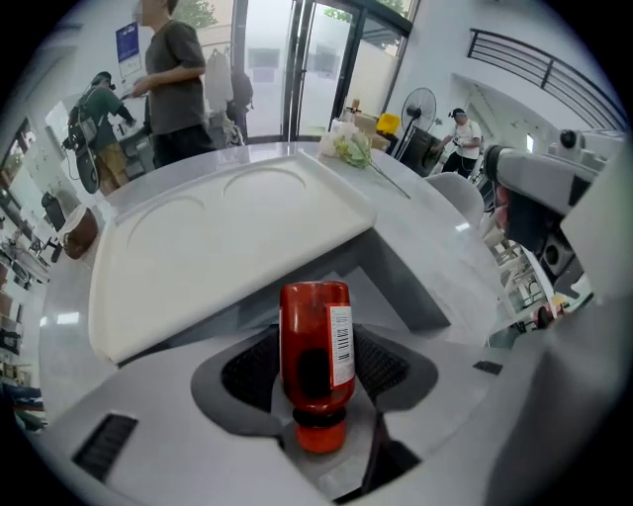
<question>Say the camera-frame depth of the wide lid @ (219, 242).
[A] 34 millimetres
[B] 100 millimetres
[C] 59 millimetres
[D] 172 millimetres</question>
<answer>B</answer>
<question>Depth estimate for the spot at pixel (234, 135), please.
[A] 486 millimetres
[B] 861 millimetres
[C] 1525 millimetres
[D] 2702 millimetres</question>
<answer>C</answer>
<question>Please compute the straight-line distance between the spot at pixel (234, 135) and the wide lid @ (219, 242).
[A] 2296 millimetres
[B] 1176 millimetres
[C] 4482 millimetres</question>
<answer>A</answer>
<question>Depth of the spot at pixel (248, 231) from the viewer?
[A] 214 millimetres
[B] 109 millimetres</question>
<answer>B</answer>
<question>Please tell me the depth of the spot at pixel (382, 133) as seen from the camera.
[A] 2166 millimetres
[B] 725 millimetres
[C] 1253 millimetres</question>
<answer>A</answer>
